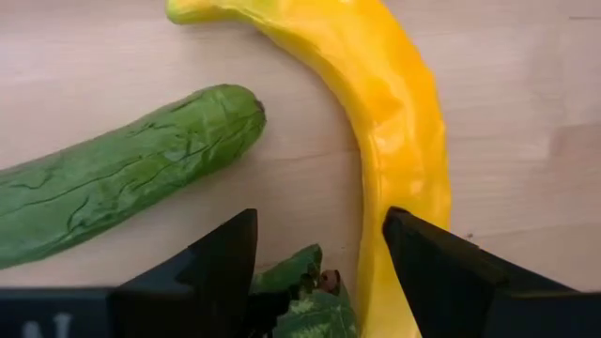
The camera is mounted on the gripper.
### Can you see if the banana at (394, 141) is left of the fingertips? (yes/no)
No

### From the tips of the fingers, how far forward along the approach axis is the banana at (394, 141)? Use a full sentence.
Ignoring sideways offset, the banana at (394, 141) is ahead of the fingertips along the approach axis by 0.5 in.

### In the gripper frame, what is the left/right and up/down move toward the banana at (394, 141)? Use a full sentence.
The in-plane displacement from the gripper axis to the banana at (394, 141) amounts to 1.0 in to the right and 1.0 in up.

